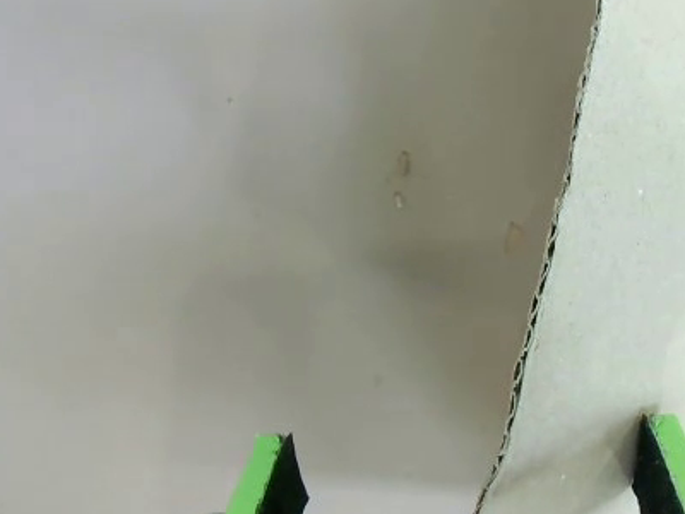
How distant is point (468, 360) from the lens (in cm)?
23.8

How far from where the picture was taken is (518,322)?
0.778 ft

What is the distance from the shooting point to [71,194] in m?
0.219

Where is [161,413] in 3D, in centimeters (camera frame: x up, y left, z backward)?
(-6.3, 7.4, -24.1)

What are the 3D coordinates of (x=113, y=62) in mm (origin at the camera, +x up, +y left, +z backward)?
(72, 87, -215)

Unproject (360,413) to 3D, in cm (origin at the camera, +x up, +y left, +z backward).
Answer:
(-6.1, -0.6, -23.8)

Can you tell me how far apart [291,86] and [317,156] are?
0.091ft

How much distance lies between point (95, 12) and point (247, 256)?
4.33 inches

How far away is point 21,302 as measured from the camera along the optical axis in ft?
0.721

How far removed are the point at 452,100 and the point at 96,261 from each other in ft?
0.480

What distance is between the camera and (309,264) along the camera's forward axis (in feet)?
0.743

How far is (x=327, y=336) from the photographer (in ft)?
0.759

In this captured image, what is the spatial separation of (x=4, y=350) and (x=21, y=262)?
36 mm

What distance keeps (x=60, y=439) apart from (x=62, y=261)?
0.074 m

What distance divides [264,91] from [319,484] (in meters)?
0.154

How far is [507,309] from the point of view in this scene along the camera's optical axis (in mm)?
236

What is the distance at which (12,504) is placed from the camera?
0.229m

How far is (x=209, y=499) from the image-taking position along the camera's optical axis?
0.243 metres
